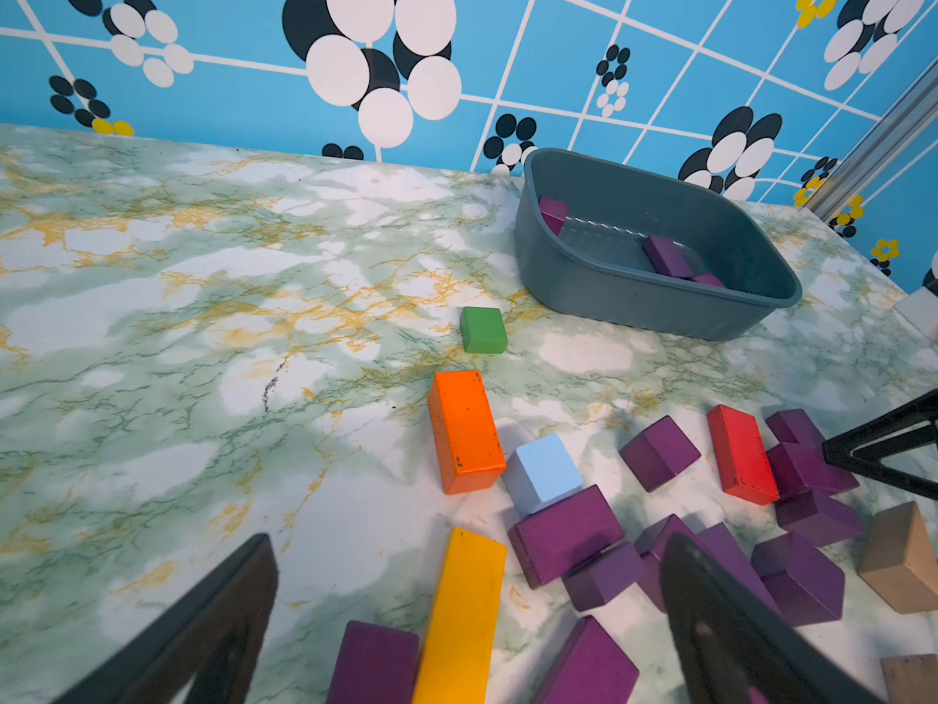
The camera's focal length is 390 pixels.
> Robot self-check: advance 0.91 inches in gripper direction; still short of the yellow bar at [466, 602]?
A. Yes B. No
A.
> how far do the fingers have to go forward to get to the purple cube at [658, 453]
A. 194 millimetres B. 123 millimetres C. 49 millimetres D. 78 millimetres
B.
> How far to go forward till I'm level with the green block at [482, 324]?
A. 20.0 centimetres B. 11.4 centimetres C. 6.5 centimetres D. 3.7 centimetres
A.
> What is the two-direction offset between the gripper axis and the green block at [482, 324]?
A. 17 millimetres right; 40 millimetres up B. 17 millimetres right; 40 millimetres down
B.
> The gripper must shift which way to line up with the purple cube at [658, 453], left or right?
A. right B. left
A.
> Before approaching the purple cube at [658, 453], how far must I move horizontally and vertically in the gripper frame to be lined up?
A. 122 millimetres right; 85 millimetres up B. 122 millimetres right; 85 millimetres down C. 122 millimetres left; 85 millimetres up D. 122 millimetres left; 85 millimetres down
B.
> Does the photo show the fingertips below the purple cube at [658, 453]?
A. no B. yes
B.
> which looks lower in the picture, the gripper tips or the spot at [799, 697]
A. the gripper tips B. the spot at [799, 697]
B.
